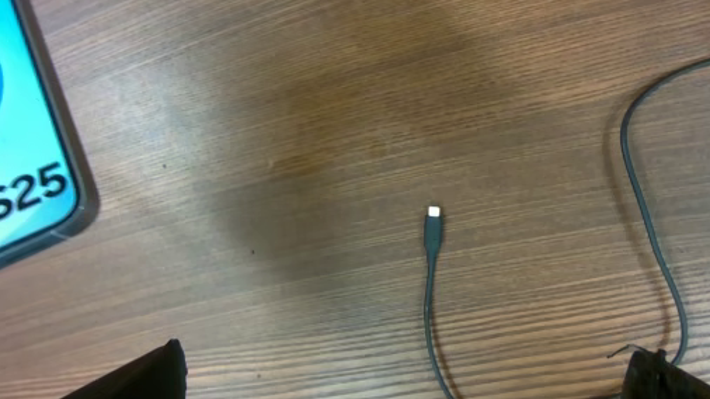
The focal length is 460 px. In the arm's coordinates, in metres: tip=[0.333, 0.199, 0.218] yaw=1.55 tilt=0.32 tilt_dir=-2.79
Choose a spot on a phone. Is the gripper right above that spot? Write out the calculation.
Phone: at (27, 186)
Where the gripper would land: (445, 210)
Offset right in the picture ≈ -0.336 m
Offset up in the picture ≈ 0.012 m
Picture right, in the arm's axes = (cos(yaw), sin(yaw)) = (cos(1.55), sin(1.55)) = (0.021, 1.000)
Picture up, in the arm's axes = (-sin(yaw), cos(yaw)) = (-1.000, 0.021)
Move = offset right × picture right + offset up × picture up = -0.336 × (0.021, 1.000) + 0.012 × (-1.000, 0.021) = (-0.019, -0.336) m
Target = tip + move = (0.333, 0.199) + (-0.019, -0.336) = (0.314, -0.137) m
Distance to move = √((-0.019)² + (-0.336)²) = 0.337 m
Lined up (within 0.02 m)? 0.337 ≥ 0.02, so no
